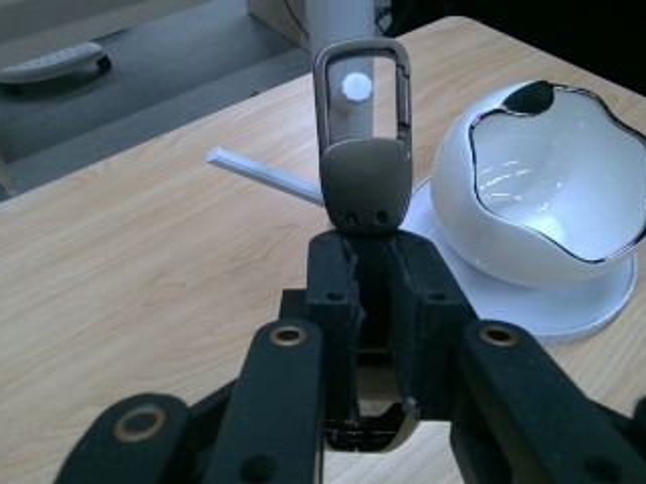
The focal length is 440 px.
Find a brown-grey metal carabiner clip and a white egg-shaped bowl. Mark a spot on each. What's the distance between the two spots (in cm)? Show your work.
Brown-grey metal carabiner clip: at (362, 152), depth: about 11.0 cm
White egg-shaped bowl: at (550, 182), depth: about 32.2 cm
Difference in the image plane: about 15.9 cm
Depth difference = 32.2 - 11.0 = 21.2 cm
Straight-line distance = sqrt(difference in the image plane^2 + depth difference^2) = sqrt(15.9^2 + 21.2^2) = 26.5 cm
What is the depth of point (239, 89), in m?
1.569
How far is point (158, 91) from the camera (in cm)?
159.0
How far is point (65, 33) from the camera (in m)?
1.198
